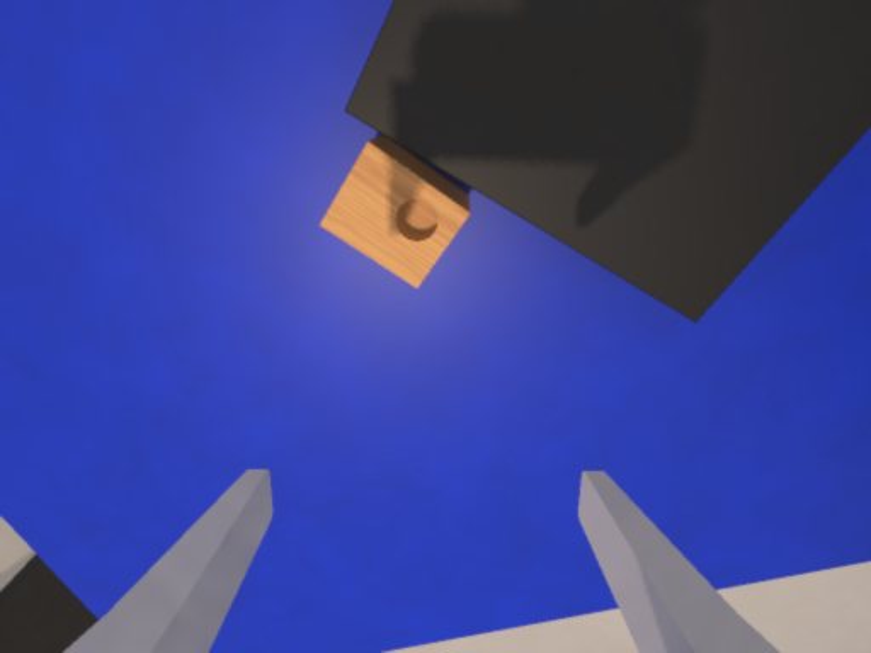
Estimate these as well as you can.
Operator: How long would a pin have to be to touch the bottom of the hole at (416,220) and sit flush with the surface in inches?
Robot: 0.6
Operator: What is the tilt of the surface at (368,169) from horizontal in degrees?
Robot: 0
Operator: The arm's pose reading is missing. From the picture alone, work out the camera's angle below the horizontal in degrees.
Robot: 65
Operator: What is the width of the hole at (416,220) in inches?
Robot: 1.0
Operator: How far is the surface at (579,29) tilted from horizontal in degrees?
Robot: 0
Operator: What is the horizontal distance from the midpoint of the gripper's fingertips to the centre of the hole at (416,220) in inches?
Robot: 1.8
